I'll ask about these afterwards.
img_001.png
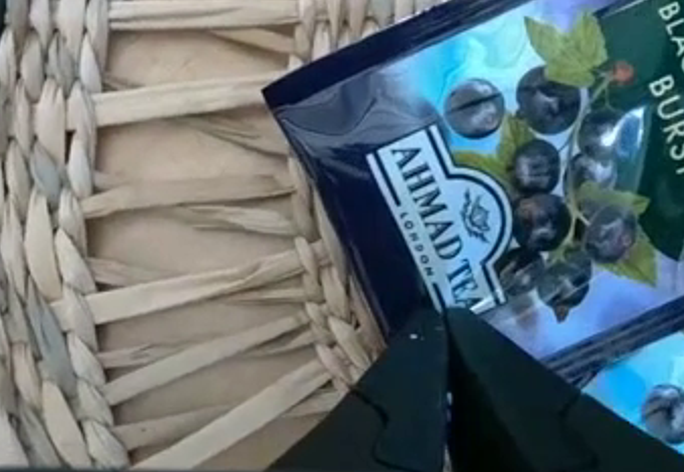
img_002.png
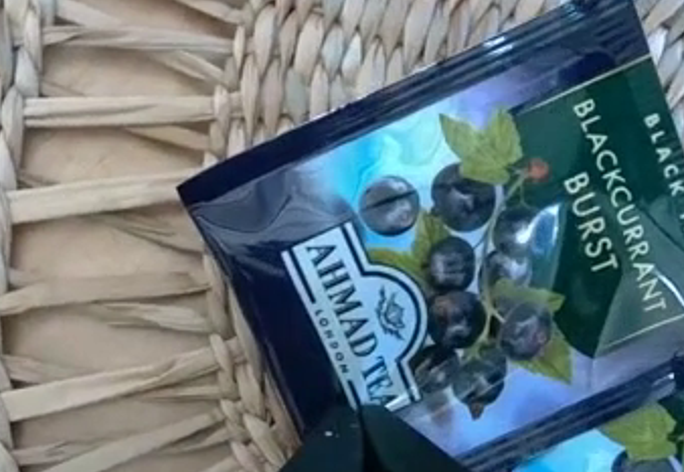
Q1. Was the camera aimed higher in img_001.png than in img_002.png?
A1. no

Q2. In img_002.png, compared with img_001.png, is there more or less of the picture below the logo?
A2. less

